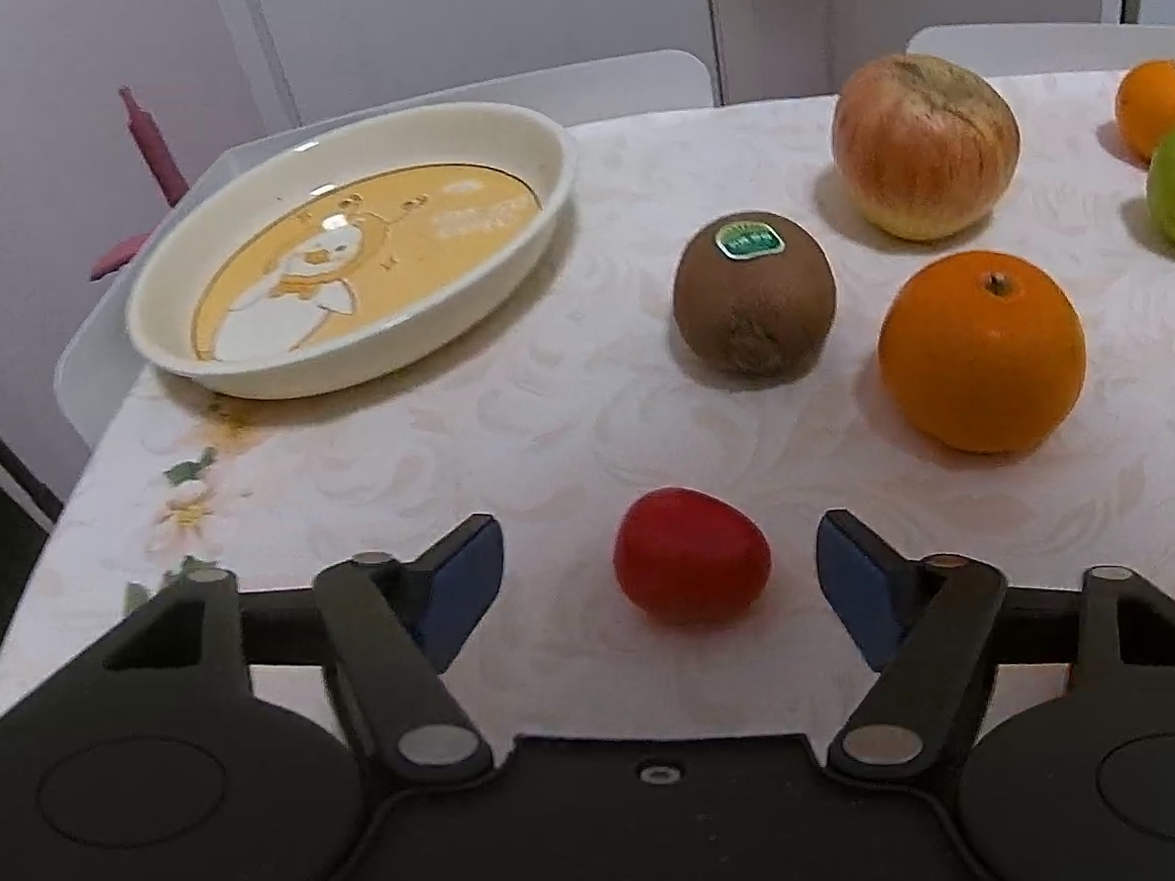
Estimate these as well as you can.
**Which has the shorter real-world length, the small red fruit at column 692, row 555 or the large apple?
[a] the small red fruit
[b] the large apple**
a

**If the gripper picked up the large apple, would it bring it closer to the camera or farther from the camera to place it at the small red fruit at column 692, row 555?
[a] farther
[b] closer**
b

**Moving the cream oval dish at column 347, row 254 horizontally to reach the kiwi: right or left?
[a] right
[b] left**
a

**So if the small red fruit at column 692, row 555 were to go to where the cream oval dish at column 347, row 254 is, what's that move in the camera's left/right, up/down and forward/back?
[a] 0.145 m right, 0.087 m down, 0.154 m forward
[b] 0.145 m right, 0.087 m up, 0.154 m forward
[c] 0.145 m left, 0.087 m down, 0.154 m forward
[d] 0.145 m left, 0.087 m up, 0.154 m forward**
d

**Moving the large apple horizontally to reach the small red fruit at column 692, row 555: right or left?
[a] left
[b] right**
a

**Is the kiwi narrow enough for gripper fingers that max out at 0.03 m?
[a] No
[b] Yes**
a

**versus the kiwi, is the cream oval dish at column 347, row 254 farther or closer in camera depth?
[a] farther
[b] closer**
a

